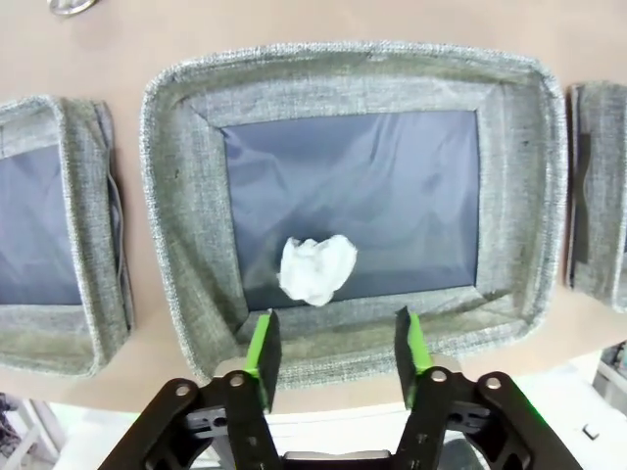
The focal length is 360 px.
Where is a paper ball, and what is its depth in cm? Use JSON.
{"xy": [315, 269], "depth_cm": 27.5}
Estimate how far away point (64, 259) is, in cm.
27.7
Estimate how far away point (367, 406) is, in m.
0.341
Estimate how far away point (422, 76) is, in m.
0.251
